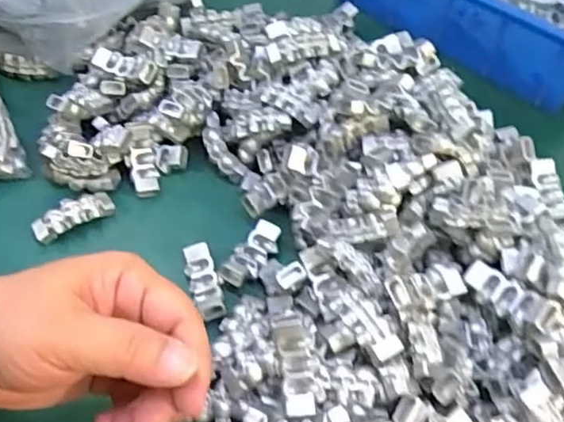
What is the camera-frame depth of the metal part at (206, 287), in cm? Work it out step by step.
Opposite edges: (190, 245), (216, 319)
Actual size across the view: about 4.5 cm
Size in the image = sqrt((216 - 190)^2 + (319 - 245)^2) = 78 px
Focal length: about 610 px
Depth = focal length * actual size / size in the image = 610 * 4.5 / 78 = 35.2 cm
